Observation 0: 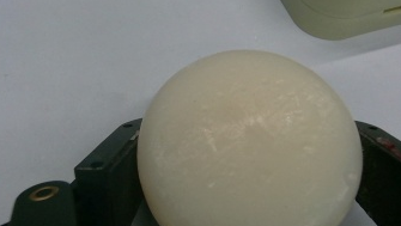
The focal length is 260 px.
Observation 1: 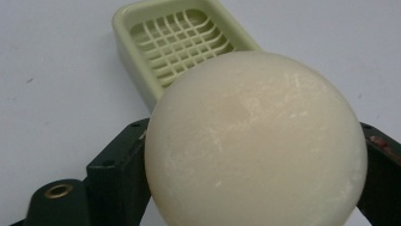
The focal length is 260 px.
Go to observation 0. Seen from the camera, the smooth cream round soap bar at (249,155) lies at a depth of 2.6 in.
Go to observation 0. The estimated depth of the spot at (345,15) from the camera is 4.7 in.
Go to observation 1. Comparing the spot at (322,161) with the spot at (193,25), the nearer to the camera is the spot at (322,161).
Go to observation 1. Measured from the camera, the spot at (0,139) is 6.8 in away.
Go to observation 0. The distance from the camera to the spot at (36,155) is 4.4 in.
